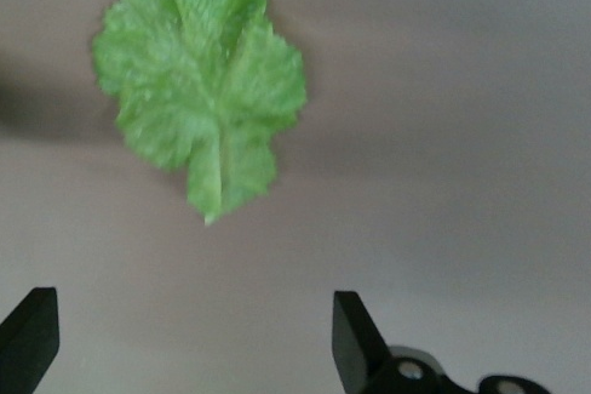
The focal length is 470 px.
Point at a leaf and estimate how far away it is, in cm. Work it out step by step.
Pixel: (198, 98)
Endpoints: (122, 133), (285, 39)
Size in pixels = √((285 − 122)² + (133 − 39)²) = 188 px
Physical size ≈ 10.8 cm
Depth = focal length × physical size ÷ size in pixels = 470 × 10.8 ÷ 188 = 27.0 cm
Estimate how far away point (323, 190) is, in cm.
32.7
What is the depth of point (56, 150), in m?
0.310
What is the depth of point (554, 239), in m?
0.352
